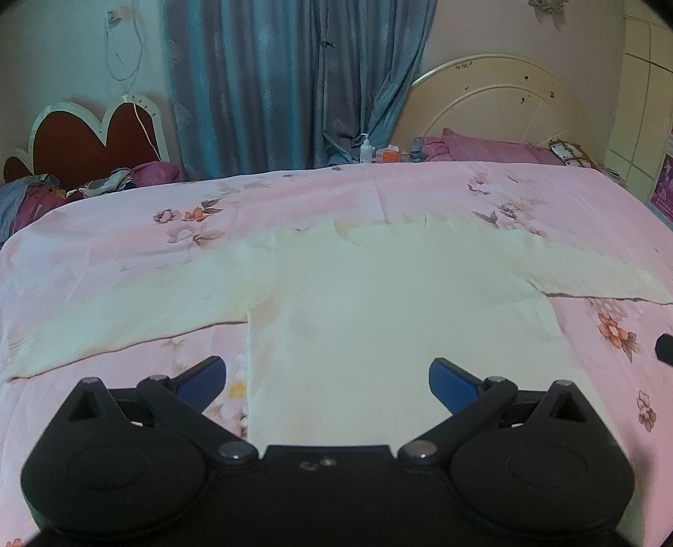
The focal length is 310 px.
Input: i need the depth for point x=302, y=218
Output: From the viewpoint of this photo, point x=302, y=218 is 50.3 cm away.
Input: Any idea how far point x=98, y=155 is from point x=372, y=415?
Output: From point x=98, y=155 to point x=372, y=415 it is 198.6 cm.
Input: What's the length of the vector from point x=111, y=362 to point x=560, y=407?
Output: The actual distance between point x=111, y=362 and point x=560, y=407 is close to 39.8 cm.
